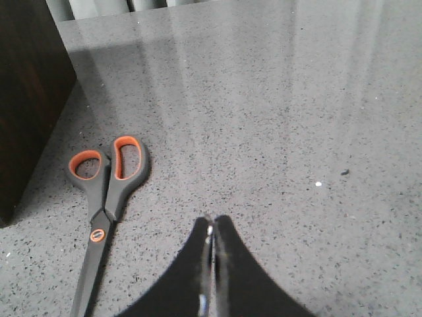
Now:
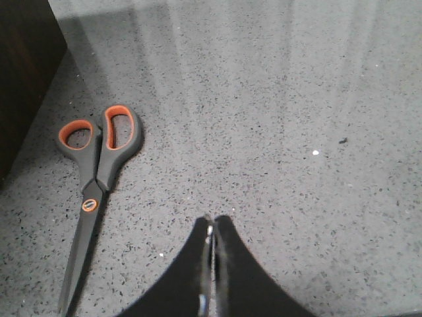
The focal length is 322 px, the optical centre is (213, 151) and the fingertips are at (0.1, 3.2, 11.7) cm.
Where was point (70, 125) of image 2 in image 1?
[79, 155]
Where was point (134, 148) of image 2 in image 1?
[141, 178]
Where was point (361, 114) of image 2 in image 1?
[362, 146]
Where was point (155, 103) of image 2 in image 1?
[162, 133]
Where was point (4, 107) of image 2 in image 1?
[17, 138]
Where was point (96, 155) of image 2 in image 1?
[105, 185]
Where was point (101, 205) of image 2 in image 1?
[109, 235]
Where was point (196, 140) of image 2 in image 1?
[201, 171]
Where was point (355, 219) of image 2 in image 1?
[358, 252]
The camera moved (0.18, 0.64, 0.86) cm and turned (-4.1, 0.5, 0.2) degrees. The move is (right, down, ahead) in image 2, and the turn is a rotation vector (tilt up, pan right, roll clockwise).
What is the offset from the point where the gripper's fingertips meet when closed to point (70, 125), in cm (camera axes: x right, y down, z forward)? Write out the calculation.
In image 1: (79, 155)
Lens distortion: small
With the camera's turn undone = (79, 155) rotated by (4.1, -0.5, -0.2) degrees = (75, 132)
Disparity in y = 132 - 125 = 7 px, too small to triangulate
Estimated depth: about 30.8 cm
Right of the camera = (x - centre x) * depth / focal length = (70 - 213) * 30.8 / 322 = -13.7 cm
Down from the camera = (y - centre y) * depth / focal length = (125 - 151) * 30.8 / 322 = -2.5 cm
Offset = (right, down, depth) - fingertips = (-13.7, -2.5, 30.8) - (0.1, 3.2, 11.7) = (-13.8, -5.7, 19.1) cm
Would the fingertips close on that exact spot? no
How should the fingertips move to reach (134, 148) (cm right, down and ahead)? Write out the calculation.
In image 1: (141, 178)
Lens distortion: small
With the camera's turn undone = (141, 178) rotated by (4.1, -0.5, -0.2) degrees = (138, 155)
Disparity in y = 155 - 148 = 7 px, too small to triangulate
Estimated depth: about 28.2 cm
Right of the camera = (x - centre x) * depth / focal length = (134 - 213) * 28.2 / 322 = -6.9 cm
Down from the camera = (y - centre y) * depth / focal length = (148 - 151) * 28.2 / 322 = -0.3 cm
Offset = (right, down, depth) - fingertips = (-6.9, -0.3, 28.2) - (0.1, 3.2, 11.7) = (-7.0, -3.5, 16.5) cm
Would the fingertips close on that exact spot? no
